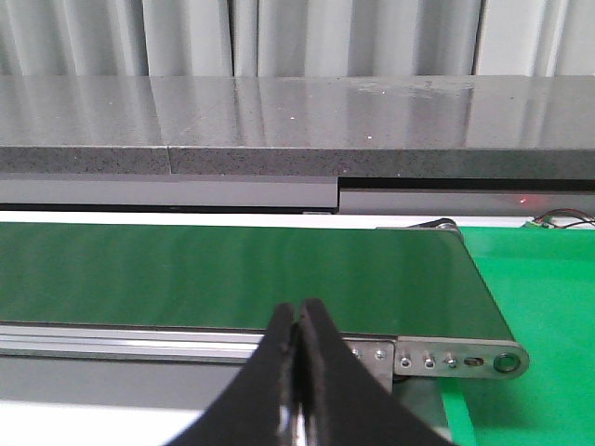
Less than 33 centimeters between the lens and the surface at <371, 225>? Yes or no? no
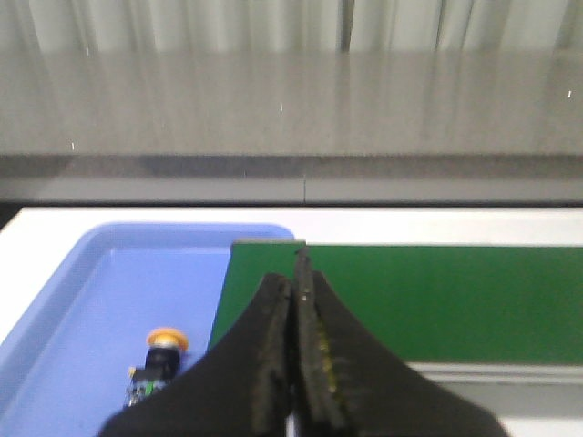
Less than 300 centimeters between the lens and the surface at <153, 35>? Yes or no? yes
